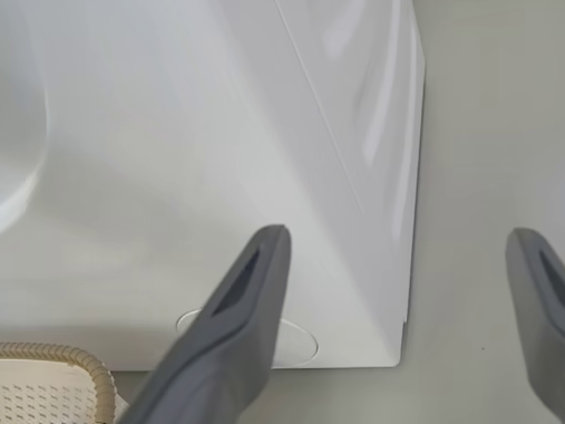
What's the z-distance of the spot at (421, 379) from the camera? It's 43.6 centimeters away.
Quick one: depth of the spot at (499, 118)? 57.3 centimeters from the camera.
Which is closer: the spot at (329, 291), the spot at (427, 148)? Should be the spot at (329, 291).
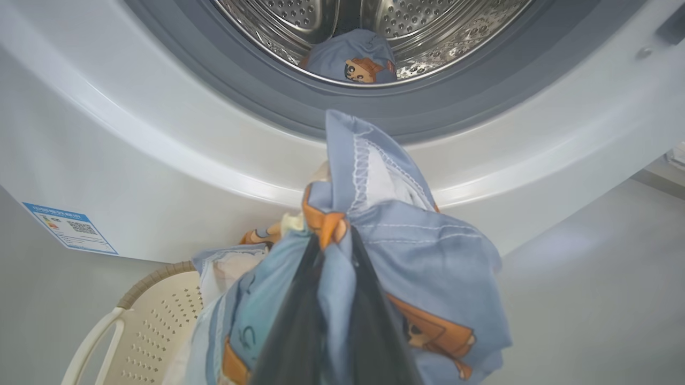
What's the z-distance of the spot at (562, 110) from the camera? It's 19.8 centimeters away.
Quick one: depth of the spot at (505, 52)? 19.3 centimeters from the camera.
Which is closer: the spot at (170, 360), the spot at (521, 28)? Should be the spot at (521, 28).
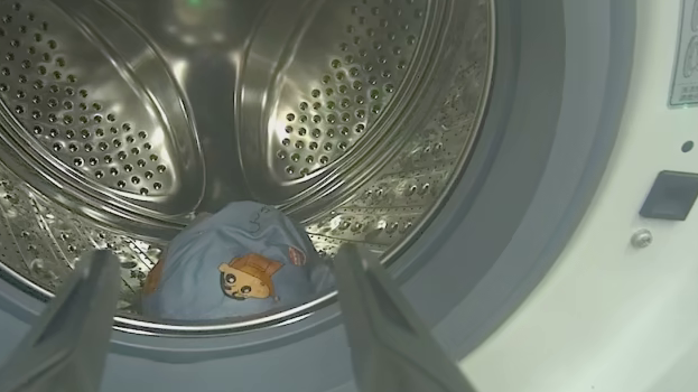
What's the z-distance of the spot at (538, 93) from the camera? It's 23.0 centimeters away.
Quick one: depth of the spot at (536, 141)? 23.5 centimeters from the camera.
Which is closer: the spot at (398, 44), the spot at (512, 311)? Should be the spot at (512, 311).
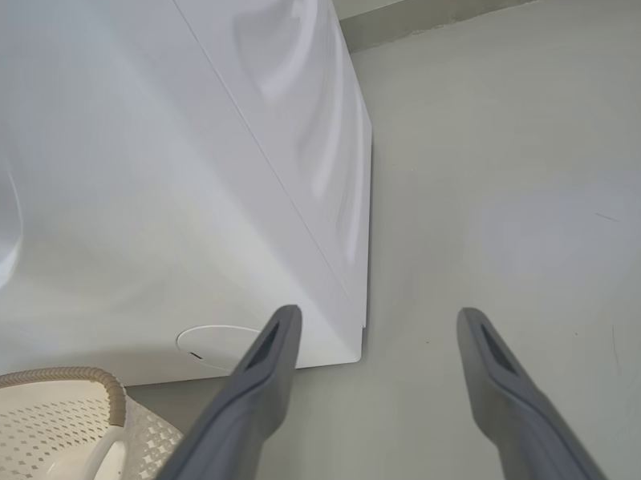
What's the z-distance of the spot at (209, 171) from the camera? It's 20.6 centimeters away.
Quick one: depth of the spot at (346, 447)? 35.1 centimeters from the camera.
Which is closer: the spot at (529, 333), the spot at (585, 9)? Should be the spot at (529, 333).
